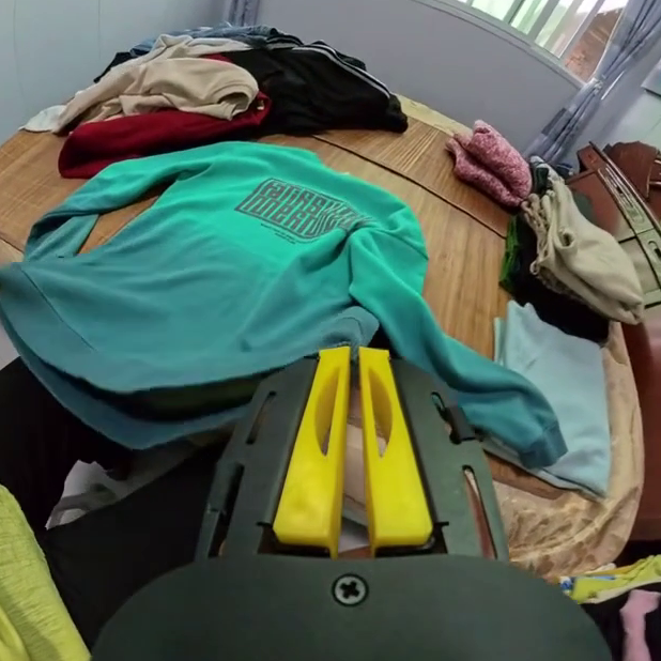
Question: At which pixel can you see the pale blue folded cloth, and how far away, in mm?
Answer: 558,388, 613 mm

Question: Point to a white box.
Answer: can't see any white box

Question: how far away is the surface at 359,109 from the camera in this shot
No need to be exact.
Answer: 1115 mm

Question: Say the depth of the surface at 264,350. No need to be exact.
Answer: 540 mm

